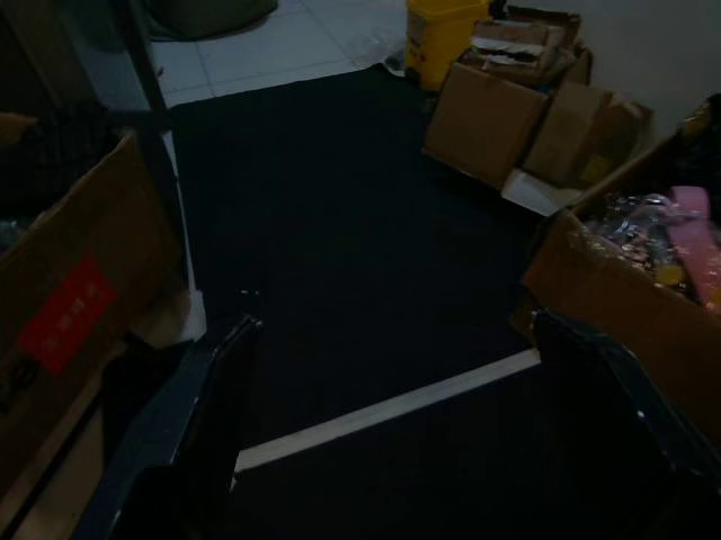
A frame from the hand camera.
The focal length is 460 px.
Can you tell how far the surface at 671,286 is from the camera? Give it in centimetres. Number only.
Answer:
60.8
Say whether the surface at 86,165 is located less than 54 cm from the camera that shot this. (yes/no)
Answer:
yes
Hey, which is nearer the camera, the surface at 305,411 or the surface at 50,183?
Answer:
surface at 50,183
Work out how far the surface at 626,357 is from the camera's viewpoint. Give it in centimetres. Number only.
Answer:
8.4
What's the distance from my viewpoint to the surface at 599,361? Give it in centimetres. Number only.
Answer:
8.4
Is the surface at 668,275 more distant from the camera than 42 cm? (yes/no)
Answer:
yes
